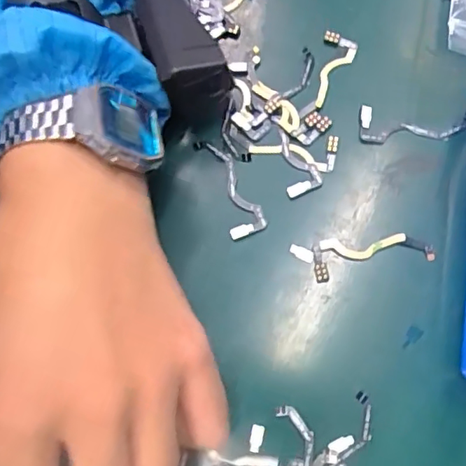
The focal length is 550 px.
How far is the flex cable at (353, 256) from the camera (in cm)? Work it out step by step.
Opposite edges: (290, 246), (435, 258)
True span ≈ 6.6 cm
Span in the image = √((435 - 290)² + (258 - 246)²) = 145 px
Distance = focal length × true span / span in the image = 550 × 6.6 / 145 = 25.0 cm
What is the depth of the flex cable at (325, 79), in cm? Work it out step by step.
Opposite edges: (332, 31), (304, 116)
True span ≈ 4.5 cm
Span in the image = √((332 - 304)² + (116 - 31)²) = 89 px
Distance = focal length × true span / span in the image = 550 × 4.5 / 89 = 27.8 cm
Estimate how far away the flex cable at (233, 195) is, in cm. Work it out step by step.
Opposite edges: (205, 141), (245, 237)
True span ≈ 4.9 cm
Span in the image = √((245 - 205)² + (237 - 141)²) = 104 px
Distance = focal length × true span / span in the image = 550 × 4.9 / 104 = 25.9 cm
